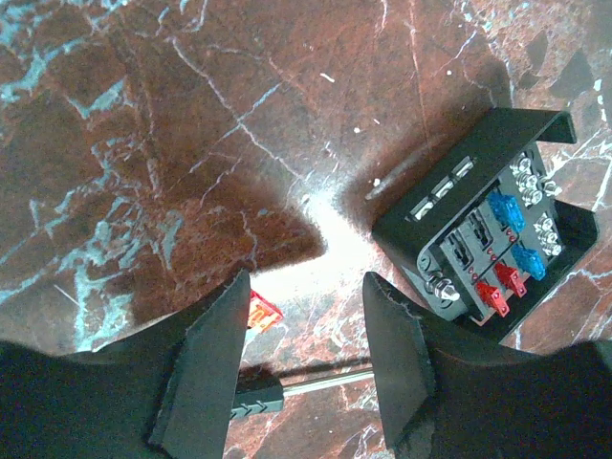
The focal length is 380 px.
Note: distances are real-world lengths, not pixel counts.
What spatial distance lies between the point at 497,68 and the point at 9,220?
0.645ft

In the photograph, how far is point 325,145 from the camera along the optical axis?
146mm

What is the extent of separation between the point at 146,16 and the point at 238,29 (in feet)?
0.090

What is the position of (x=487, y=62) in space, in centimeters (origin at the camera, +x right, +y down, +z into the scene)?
(7.9, -7.4, 16.3)

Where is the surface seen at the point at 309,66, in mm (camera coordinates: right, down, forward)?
(1, -58, 132)

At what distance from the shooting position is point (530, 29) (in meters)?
0.166

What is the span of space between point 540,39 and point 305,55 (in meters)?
0.118

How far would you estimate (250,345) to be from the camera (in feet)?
0.538

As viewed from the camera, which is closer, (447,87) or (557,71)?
(447,87)

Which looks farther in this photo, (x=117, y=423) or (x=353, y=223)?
(x=353, y=223)

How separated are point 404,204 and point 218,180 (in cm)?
8.0

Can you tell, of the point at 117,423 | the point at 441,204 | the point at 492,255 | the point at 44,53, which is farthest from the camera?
the point at 492,255

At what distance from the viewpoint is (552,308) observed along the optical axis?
0.835ft

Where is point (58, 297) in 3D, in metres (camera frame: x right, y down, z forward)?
(-0.084, 0.023, 0.126)

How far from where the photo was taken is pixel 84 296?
12.9cm

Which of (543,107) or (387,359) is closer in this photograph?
(387,359)

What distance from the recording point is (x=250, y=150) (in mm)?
135

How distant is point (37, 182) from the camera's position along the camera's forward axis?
112mm

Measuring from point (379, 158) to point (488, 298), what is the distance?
0.084 meters

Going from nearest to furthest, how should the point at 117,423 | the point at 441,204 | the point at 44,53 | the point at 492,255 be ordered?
1. the point at 117,423
2. the point at 44,53
3. the point at 441,204
4. the point at 492,255

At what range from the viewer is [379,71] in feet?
0.472

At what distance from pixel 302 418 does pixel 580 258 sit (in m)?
0.164

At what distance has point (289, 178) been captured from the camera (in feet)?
0.473
